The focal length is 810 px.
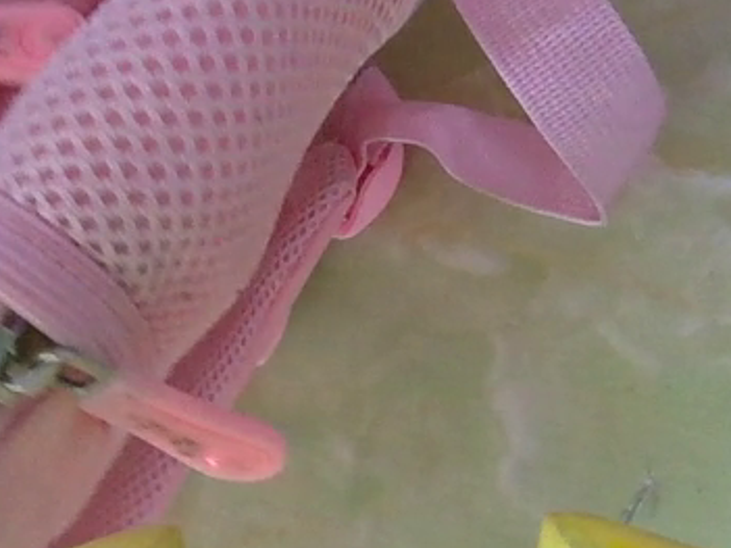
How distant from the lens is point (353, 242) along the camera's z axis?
26.5cm

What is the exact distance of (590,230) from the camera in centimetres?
21.9

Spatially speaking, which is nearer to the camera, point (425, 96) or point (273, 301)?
point (273, 301)

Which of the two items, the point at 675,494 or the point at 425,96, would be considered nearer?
the point at 675,494

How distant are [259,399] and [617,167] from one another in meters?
0.145

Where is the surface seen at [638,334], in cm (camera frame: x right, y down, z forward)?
(6.8, 1.5, 20.4)

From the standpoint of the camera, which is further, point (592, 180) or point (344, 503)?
point (344, 503)

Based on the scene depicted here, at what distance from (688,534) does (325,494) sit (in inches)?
4.09

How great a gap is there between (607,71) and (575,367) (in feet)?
0.253

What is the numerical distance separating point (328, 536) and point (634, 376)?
4.00 inches

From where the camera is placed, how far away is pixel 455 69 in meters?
0.258

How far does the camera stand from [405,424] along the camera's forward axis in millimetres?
237

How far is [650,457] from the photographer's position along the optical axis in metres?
0.196

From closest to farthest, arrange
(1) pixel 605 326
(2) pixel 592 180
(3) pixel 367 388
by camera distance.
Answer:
(2) pixel 592 180 → (1) pixel 605 326 → (3) pixel 367 388

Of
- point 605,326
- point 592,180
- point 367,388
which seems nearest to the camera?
point 592,180

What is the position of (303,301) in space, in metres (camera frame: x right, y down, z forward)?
(-0.021, 0.009, 0.271)

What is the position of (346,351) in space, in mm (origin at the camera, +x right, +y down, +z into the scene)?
(-6, 24, 256)

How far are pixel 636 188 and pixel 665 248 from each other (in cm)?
1.9

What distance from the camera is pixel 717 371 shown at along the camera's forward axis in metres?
0.192

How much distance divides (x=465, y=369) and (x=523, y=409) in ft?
0.069

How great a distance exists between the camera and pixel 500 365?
22.4 centimetres

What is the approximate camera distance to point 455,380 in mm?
231

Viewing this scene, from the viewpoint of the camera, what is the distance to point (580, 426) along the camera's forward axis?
207mm
